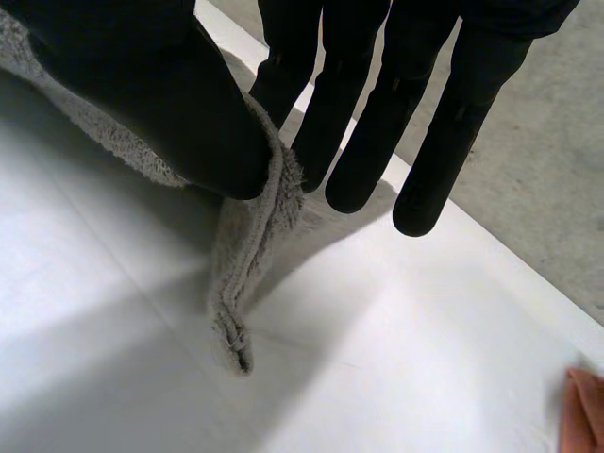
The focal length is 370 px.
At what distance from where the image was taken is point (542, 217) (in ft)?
1.81

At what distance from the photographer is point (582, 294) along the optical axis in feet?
1.78

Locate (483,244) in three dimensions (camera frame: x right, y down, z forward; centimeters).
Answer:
(25.0, 2.9, 50.0)

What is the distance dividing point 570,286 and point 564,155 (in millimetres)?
195

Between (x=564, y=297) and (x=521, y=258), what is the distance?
3.47 inches

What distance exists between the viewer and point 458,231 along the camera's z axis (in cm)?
48.6

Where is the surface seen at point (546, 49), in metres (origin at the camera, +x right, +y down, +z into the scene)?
(0.340, -0.238, 0.504)

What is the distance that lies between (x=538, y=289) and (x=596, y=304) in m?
0.13

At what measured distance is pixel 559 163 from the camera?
0.53m

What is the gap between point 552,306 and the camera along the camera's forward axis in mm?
463

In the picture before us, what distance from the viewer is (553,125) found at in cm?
51.9

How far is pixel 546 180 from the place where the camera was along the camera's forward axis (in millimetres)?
539

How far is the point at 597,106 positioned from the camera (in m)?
0.49

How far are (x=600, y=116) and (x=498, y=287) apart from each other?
28.5 centimetres

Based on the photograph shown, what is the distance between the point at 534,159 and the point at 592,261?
168 mm

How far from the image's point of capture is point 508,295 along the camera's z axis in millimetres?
417

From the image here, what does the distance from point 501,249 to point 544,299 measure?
0.275ft

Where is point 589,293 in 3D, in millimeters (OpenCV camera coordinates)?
(424, 102, 537)
